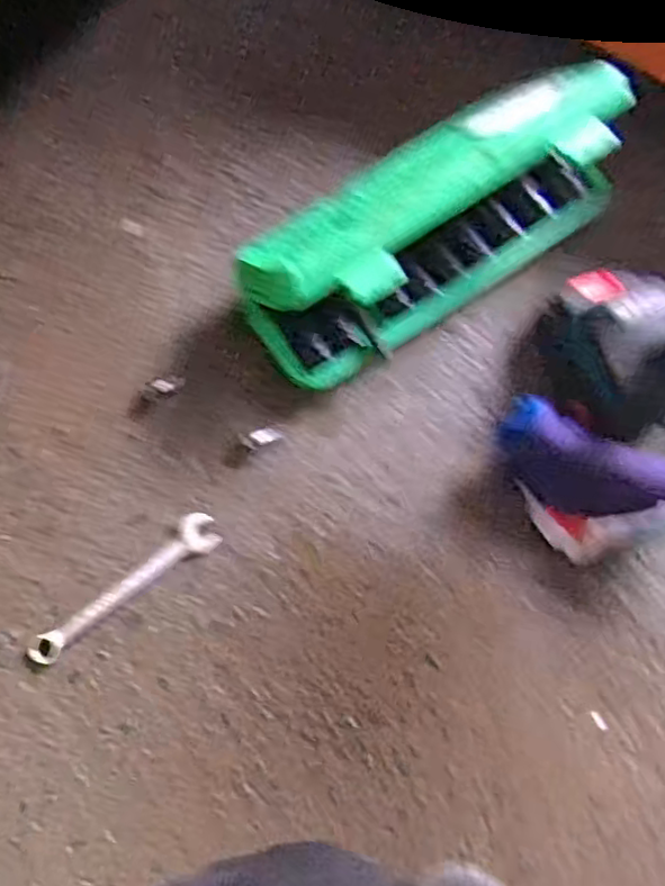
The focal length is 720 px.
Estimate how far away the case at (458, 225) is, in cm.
51.0
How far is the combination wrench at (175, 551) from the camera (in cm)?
50.0
